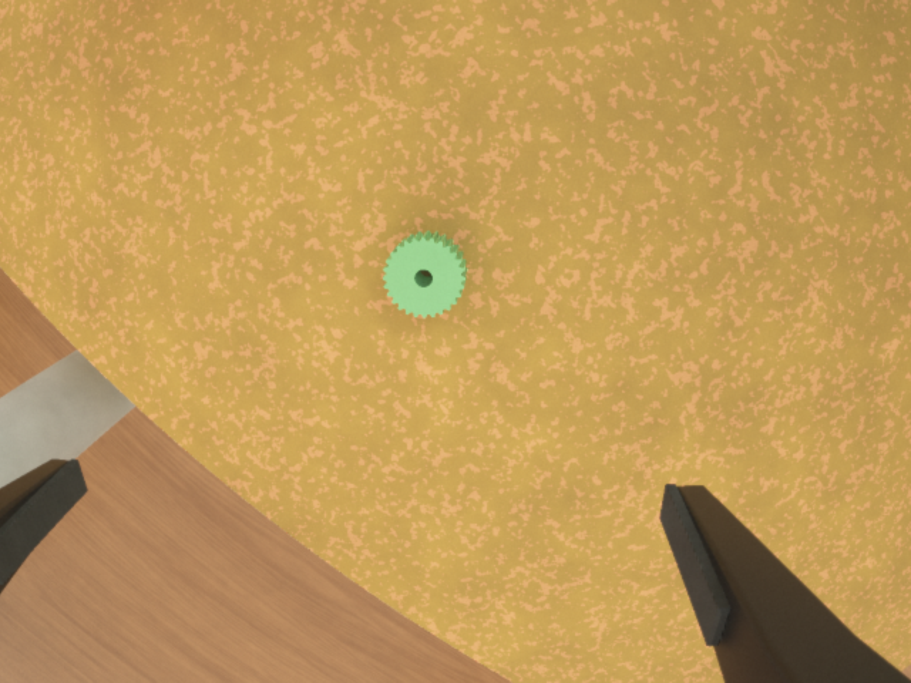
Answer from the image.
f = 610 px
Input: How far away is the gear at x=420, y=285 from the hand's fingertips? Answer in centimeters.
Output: 18.7 cm
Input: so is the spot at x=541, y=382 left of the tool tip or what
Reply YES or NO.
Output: NO
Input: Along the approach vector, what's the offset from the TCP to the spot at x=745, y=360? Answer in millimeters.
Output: 203 mm
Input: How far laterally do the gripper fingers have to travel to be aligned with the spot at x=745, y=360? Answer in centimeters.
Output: Right by 15.9 cm
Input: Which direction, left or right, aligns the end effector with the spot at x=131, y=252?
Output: Left
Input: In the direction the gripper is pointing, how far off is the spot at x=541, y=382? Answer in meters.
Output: 0.204 m
